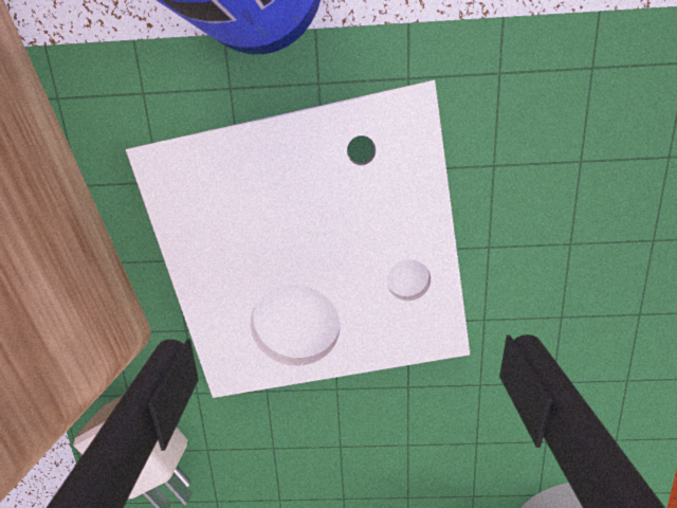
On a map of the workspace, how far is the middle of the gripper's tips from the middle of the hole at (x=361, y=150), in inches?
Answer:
2.1 inches
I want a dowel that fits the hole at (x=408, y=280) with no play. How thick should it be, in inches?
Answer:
0.7 inches
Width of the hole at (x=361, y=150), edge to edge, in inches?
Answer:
0.4 inches
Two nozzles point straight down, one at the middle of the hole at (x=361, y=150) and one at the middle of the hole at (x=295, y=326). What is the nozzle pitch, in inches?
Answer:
3.0 inches
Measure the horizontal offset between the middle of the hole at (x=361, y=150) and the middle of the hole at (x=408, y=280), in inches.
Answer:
2.1 inches
